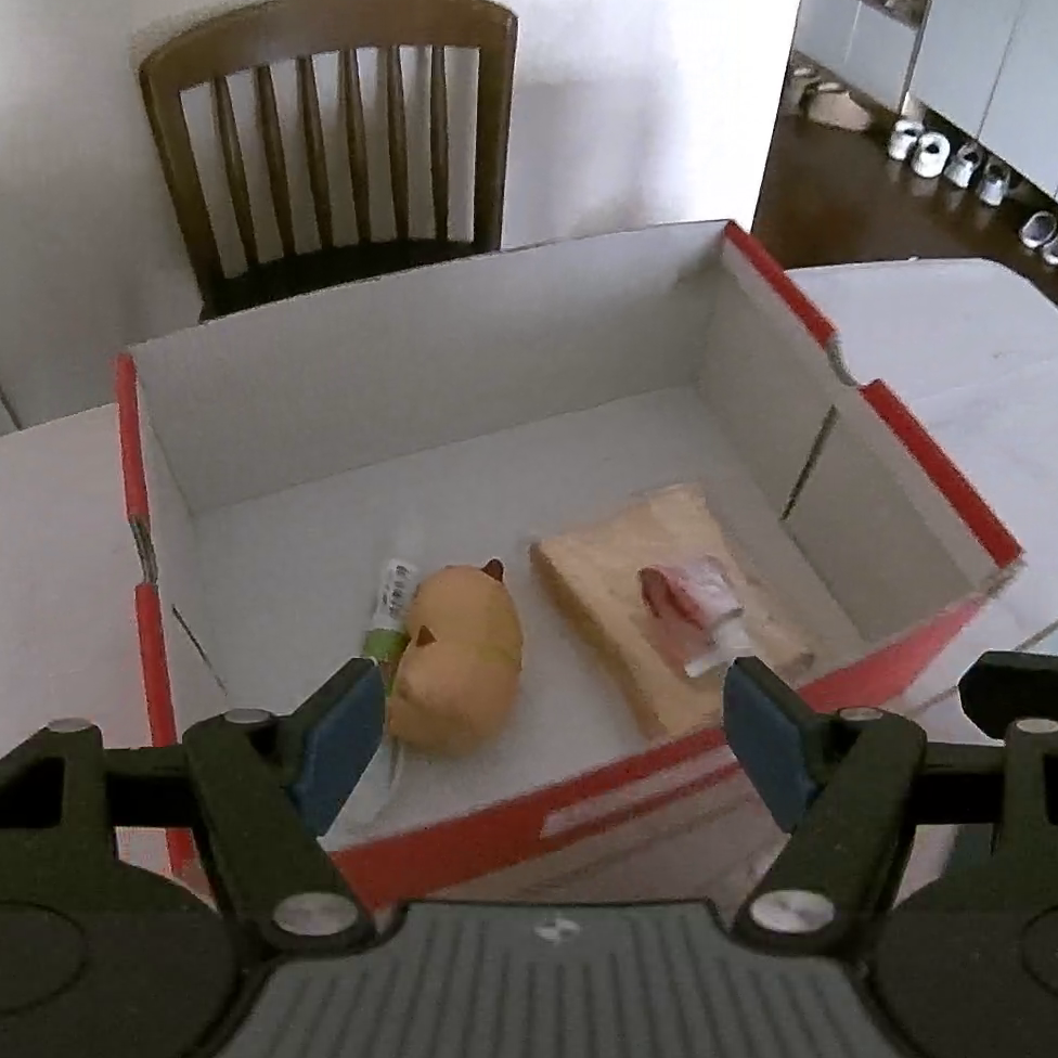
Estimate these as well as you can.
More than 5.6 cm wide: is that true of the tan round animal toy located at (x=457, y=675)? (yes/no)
No

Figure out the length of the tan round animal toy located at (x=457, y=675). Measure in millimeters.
Roughly 72 mm at its longest.

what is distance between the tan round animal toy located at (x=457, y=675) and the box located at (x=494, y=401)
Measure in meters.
Straight line: 0.159 m.

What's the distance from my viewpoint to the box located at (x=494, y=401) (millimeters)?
Maybe 395 mm.

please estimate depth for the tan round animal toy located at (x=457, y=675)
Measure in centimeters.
Somewhere near 27.6 cm.

